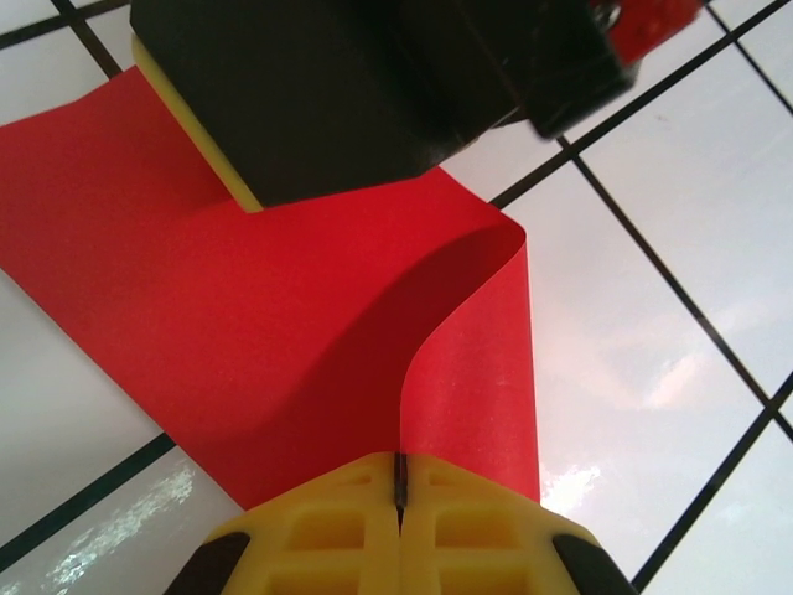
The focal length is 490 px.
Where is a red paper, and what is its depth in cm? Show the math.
Location: (276, 335)
Edges: (27, 293), (525, 278)
Apparent span = √((525 − 27)² + (293 − 278)²) = 498 px
Actual span ≈ 11.7 cm
Depth = focal length × actual span ÷ apparent span = 490 × 11.7 ÷ 498 = 11.5 cm
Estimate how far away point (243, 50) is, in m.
0.070
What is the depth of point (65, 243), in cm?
10.6
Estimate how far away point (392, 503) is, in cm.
7.2
